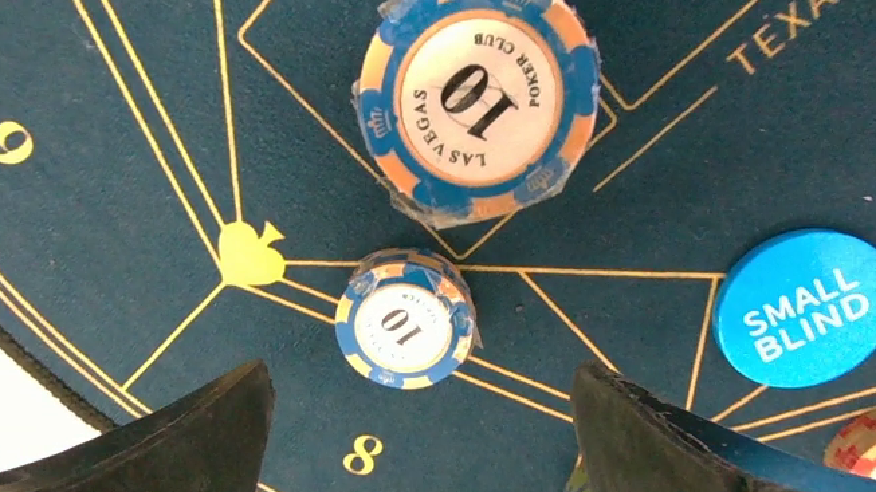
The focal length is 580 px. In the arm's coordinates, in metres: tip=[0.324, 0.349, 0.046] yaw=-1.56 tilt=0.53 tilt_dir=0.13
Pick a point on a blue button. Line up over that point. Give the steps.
Blue button: at (809, 291)
Spot straight below the gripper: (425, 339)
Gap right in the picture ≈ 0.112 m
Gap up in the picture ≈ 0.012 m
Picture right, in the arm's axes = (cos(yaw), sin(yaw)) = (cos(-1.56), sin(-1.56)) = (0.011, -1.000)
Picture up, in the arm's axes = (-sin(yaw), cos(yaw)) = (1.000, 0.011)
Move = gap right × picture right + gap up × picture up = 0.112 × (0.011, -1.000) + 0.012 × (1.000, 0.011) = (0.013, -0.112) m
New position = tip + move = (0.324, 0.349) + (0.013, -0.112) = (0.337, 0.237) m
Length of the move = √(0.013² + (-0.112)²) = 0.113 m
Lined up before moving (within 0.02 m)? 0.113 ≥ 0.02, so no
